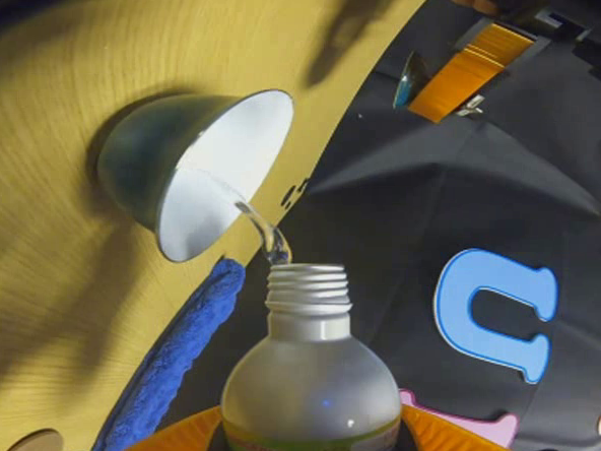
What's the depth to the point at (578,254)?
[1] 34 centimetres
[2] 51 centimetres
2
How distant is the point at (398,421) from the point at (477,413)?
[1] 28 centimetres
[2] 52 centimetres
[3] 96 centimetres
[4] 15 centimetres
2
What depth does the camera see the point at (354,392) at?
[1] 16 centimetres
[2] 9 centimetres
2
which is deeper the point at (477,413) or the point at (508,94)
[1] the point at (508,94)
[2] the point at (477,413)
1
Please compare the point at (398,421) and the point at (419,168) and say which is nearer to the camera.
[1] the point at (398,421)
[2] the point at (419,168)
1
